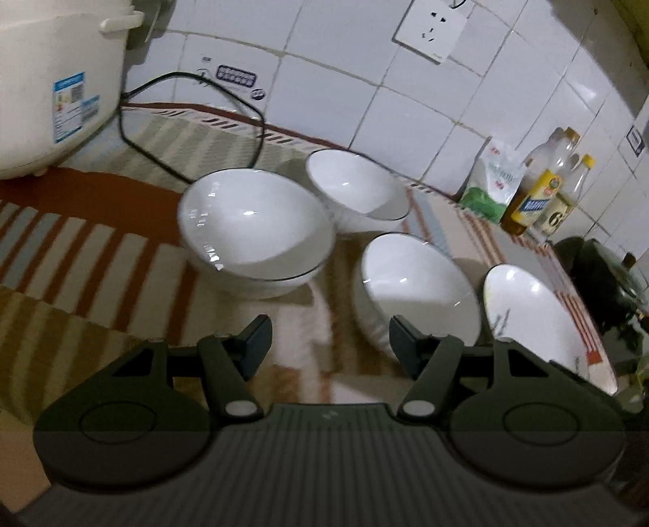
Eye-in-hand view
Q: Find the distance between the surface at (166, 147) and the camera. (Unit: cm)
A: 31.5cm
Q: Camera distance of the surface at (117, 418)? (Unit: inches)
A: 1.8in
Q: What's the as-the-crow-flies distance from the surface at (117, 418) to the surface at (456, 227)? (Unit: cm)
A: 48.0cm
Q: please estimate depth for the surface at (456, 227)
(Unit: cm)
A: 44.9cm
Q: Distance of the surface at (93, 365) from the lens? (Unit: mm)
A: 143mm
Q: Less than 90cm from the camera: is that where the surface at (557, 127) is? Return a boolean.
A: true
